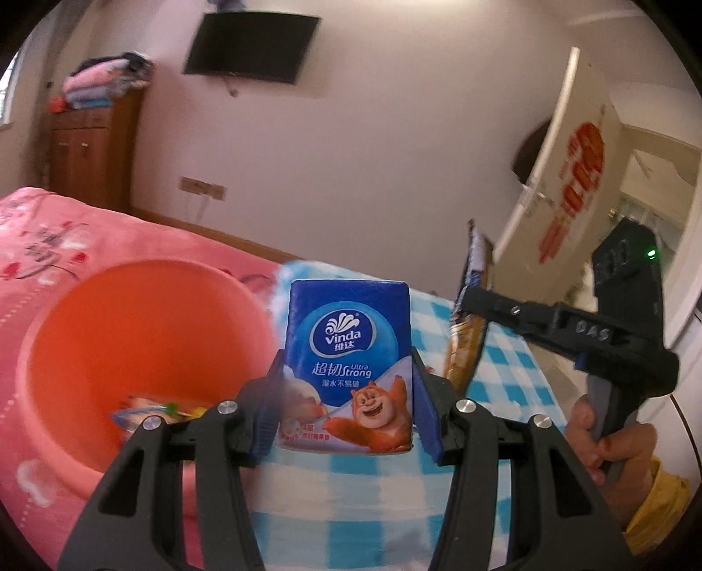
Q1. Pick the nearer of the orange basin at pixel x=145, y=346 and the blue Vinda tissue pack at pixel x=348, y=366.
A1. the blue Vinda tissue pack

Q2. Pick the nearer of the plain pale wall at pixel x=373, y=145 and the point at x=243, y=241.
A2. the plain pale wall at pixel x=373, y=145

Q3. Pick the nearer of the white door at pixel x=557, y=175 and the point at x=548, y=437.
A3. the point at x=548, y=437

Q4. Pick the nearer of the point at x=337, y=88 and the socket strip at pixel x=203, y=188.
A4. the point at x=337, y=88

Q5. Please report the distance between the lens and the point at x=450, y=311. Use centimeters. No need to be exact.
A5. 59 centimeters

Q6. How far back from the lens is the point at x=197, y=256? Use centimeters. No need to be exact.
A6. 60 centimeters

